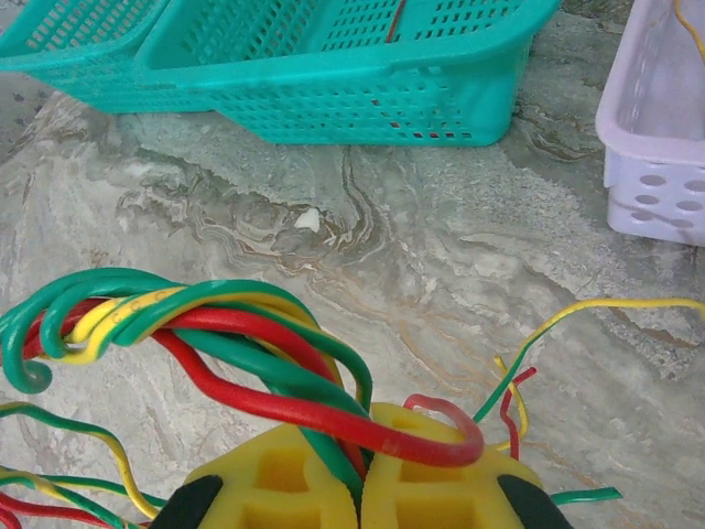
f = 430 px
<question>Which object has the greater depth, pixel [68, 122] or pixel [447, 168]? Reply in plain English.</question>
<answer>I'd go with pixel [68, 122].</answer>
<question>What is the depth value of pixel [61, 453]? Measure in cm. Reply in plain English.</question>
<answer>The camera is 30.1 centimeters from pixel [61, 453].</answer>
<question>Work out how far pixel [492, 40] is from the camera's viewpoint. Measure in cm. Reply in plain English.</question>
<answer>16.5 centimeters, roughly.</answer>
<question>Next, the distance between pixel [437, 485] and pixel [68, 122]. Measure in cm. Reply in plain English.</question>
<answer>About 63.6 centimeters, straight-line.</answer>
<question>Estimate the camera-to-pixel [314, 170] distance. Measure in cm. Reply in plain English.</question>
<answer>The camera is 32.4 centimeters from pixel [314, 170].</answer>
